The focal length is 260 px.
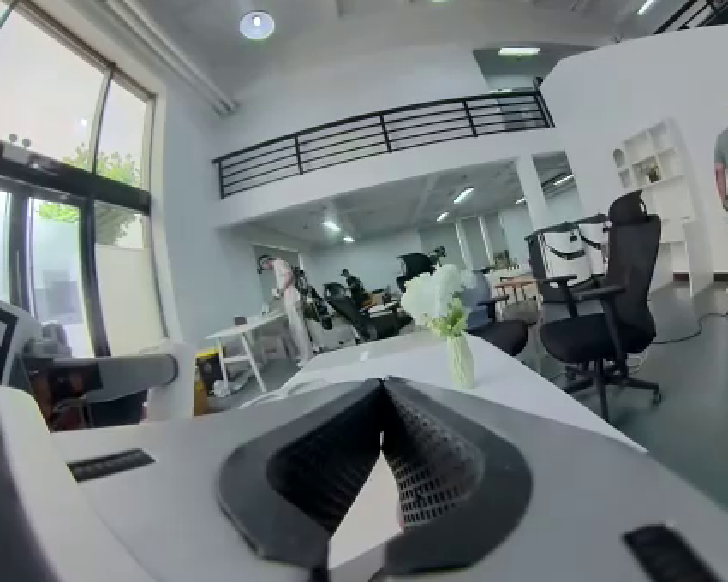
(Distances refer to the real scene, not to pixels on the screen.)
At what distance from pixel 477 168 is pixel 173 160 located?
4.608 meters

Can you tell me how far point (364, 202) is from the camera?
14.830 feet

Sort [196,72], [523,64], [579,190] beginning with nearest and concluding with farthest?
[196,72] → [579,190] → [523,64]

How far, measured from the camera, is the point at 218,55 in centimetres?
326.4

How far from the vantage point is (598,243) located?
2684mm

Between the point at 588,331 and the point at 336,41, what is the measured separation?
17.967ft

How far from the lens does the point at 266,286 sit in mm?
4942

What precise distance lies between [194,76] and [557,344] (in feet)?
17.477

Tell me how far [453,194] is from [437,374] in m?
4.932

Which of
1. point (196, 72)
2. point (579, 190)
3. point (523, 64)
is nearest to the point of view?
point (196, 72)

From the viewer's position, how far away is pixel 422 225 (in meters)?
6.292

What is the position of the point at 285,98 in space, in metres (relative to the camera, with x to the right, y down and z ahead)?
(-1.426, -3.221, 3.590)

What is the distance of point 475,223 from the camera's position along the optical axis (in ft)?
20.342

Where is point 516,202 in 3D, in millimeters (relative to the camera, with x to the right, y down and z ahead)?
(3919, -2175, 5686)

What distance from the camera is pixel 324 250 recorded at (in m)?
6.398

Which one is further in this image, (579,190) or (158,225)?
(579,190)

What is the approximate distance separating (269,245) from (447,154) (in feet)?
12.867

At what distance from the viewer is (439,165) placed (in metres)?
3.448

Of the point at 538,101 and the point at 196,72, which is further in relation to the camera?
the point at 538,101

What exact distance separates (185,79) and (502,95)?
5.343m

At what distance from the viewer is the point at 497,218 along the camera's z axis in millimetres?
6119

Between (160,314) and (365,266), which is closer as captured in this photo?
(160,314)

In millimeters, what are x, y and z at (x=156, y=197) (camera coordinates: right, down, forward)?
(-2704, -1088, 2733)
